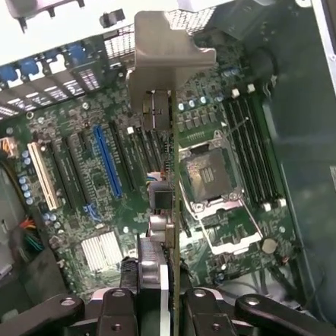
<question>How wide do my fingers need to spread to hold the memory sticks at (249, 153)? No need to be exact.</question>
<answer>0.04 metres</answer>
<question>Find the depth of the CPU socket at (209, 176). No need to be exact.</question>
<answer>0.38 metres</answer>
